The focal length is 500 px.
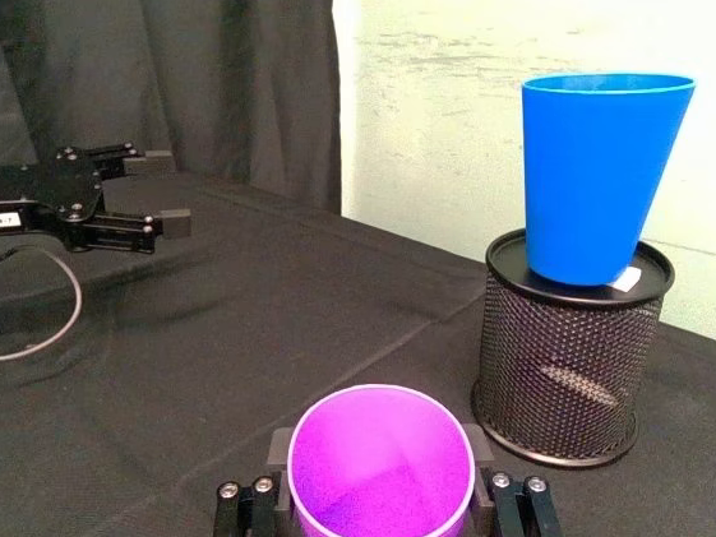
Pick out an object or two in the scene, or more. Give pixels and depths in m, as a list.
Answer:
- black curtain [161, 78]: 0.758 m

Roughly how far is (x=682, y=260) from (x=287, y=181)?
630 millimetres

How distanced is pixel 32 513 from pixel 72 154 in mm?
234

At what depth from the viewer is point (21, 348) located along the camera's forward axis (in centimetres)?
35.1

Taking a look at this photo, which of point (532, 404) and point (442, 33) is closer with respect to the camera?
point (532, 404)

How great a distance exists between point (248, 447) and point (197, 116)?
0.68 m

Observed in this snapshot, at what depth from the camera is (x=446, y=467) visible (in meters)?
0.16

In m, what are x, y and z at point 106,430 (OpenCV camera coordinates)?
(-0.145, 0.093, 0.280)

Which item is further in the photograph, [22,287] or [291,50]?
[291,50]

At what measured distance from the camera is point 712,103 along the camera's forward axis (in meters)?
0.56

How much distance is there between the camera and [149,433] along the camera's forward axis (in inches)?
10.94

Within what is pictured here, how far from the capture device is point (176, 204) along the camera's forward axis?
665 mm

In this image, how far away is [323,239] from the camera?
1.800ft

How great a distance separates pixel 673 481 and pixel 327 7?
0.83m

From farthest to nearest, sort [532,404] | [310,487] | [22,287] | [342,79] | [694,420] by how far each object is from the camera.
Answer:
1. [342,79]
2. [22,287]
3. [694,420]
4. [532,404]
5. [310,487]

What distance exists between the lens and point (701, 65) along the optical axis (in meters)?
0.56

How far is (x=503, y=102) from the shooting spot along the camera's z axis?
0.73 meters

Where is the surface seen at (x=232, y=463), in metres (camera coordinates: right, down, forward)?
(-0.066, 0.103, 0.259)
